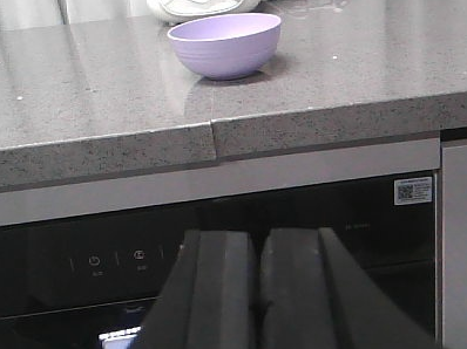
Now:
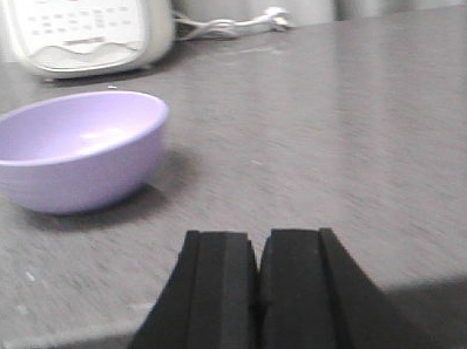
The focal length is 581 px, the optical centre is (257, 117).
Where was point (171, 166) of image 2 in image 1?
[274, 63]
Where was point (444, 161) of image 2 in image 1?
[458, 53]
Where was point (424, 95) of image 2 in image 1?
[450, 24]
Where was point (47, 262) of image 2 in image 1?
[219, 96]
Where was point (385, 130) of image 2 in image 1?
[421, 41]
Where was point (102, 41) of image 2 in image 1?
out of view
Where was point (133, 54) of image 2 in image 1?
[236, 3]
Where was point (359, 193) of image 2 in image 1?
[402, 67]
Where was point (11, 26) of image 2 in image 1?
out of view
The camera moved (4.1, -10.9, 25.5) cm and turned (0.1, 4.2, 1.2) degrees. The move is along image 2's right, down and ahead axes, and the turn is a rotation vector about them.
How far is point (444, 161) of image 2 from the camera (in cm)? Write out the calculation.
Match in image 1: (458, 53)
Lens distortion: small
Corrected for the turn = (458, 53) rotated by (-0.1, -4.2, -1.2) degrees = (410, 52)
Parallax in y = 52 - 161 = -109 px
Pixels from centre = 52 - 117 = -65 px
Depth = (focal length * move down - pixels from centre * move ahead) / parallax = (581 * (-10.9) - (-65) * 25.5) / (-109) = (-6332.9 - (-1657.5)) / (-109) = -4675.4 / (-109) = 42.9 cm
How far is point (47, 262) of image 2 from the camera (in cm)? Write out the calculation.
Match in image 1: (219, 96)
Lens distortion: small
Corrected for the turn = (219, 96) rotated by (-0.1, -4.2, -1.2) degrees = (176, 98)
Parallax in y = 98 - 262 = -164 px
Pixels from centre = 98 - 117 = -19 px
Depth = (focal length * move down - pixels from centre * move ahead) / parallax = (581 * (-10.9) - (-19) * 25.5) / (-164) = (-6332.9 - (-484.5)) / (-164) = -5848.4 / (-164) = 35.7 cm
